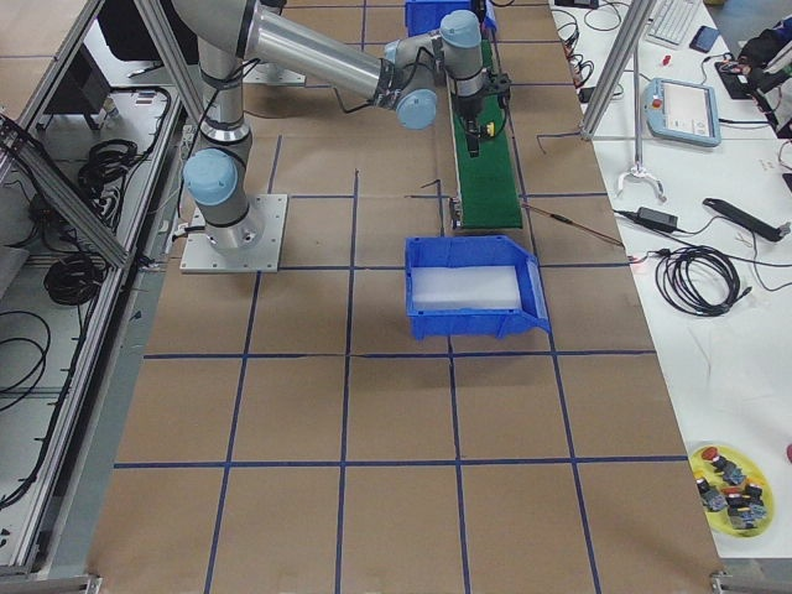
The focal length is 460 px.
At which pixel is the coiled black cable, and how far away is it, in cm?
(702, 280), 123.7 cm
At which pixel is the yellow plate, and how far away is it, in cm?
(720, 517), 94.8 cm
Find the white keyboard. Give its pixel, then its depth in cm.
(667, 25), 177.2 cm
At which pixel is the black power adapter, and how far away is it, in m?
(668, 222), 1.318 m
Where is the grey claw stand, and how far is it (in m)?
(639, 171), 1.418 m
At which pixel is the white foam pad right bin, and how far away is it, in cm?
(444, 287), 111.6 cm
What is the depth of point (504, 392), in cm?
101.4
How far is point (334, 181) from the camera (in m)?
1.327
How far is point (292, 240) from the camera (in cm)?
122.5
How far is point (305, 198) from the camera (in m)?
1.298
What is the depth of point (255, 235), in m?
1.196
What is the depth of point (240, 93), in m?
1.003
